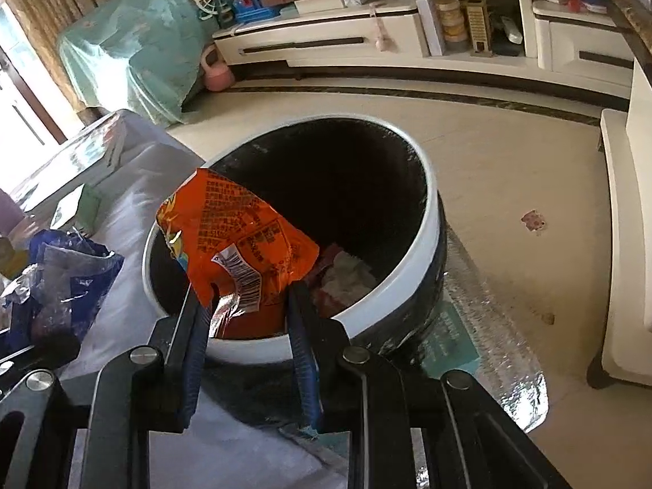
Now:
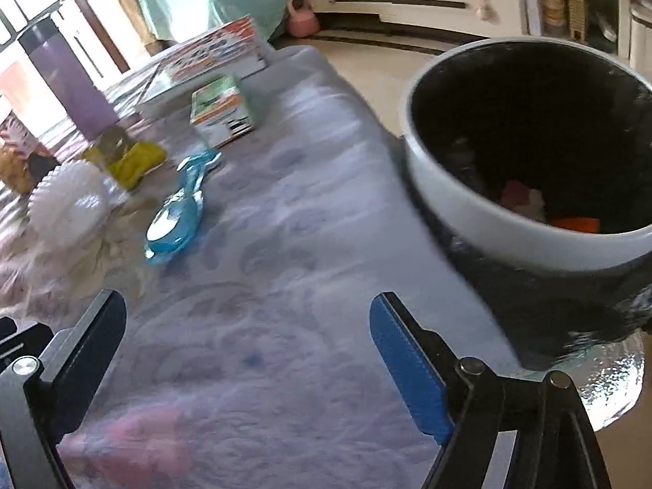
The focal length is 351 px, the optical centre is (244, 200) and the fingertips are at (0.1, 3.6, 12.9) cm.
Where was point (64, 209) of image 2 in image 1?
out of view
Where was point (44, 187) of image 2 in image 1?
out of view
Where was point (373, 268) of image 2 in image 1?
[119, 347]
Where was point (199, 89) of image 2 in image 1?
[66, 197]
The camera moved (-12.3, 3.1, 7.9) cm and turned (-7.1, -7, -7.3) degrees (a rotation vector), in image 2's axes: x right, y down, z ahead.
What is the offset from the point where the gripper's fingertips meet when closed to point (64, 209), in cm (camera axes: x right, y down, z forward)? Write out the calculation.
Match in image 1: out of view, so can't triangulate
Depth: about 26.7 cm
Right of the camera: about -15.2 cm
Down from the camera: about 0.7 cm
Offset = (right, down, depth) - fingertips = (-15.2, 0.7, 26.7) - (0.1, 3.6, 12.9) = (-15.3, -2.9, 13.8) cm
Would the fingertips close on that exact spot? no
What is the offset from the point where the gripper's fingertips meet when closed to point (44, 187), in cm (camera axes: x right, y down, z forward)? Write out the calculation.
Match in image 1: out of view, so can't triangulate
Depth: about 26.5 cm
Right of the camera: about -17.1 cm
Down from the camera: about -1.1 cm
Offset = (right, down, depth) - fingertips = (-17.1, -1.1, 26.5) - (0.1, 3.6, 12.9) = (-17.2, -4.7, 13.6) cm
Would the fingertips close on that exact spot? no
